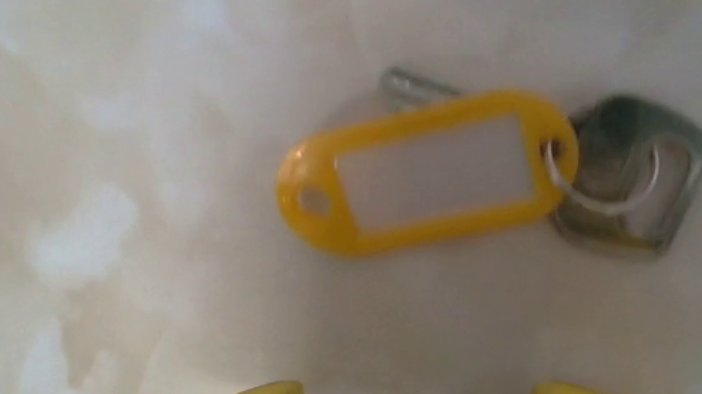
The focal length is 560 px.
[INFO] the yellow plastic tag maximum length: 0.049m
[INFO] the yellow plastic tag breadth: 0.021m
